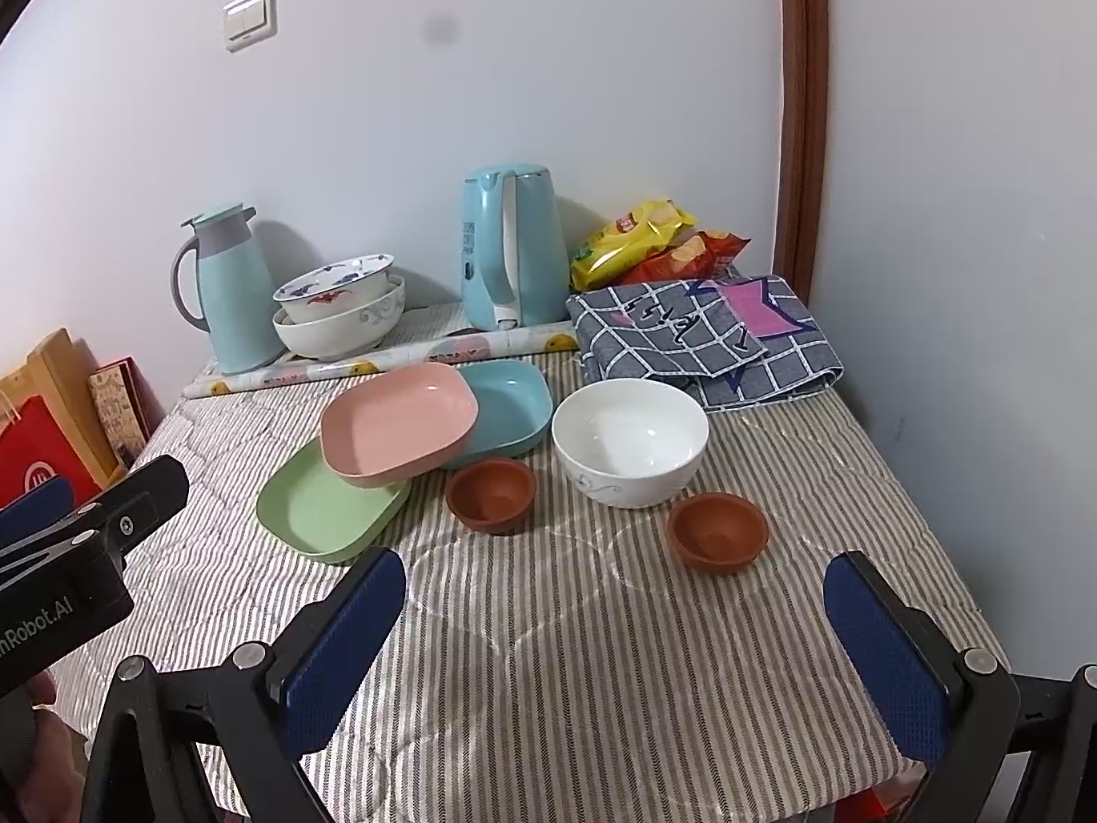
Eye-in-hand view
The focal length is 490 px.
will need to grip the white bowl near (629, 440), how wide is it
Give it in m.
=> Around 0.117 meters, I'd say.
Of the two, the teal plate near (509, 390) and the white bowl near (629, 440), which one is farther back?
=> the teal plate
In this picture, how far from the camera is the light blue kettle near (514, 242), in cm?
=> Its depth is about 53.9 centimeters.
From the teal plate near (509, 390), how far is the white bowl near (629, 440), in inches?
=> Around 6.0 inches, point to point.
